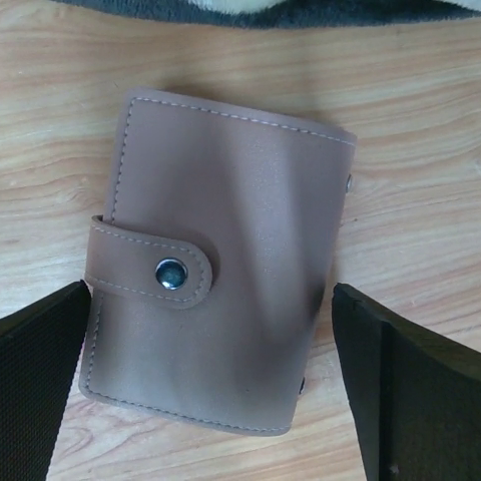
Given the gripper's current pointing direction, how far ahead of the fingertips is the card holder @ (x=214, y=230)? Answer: 0.5 cm.
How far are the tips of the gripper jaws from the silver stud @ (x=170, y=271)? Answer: 2.4 cm.
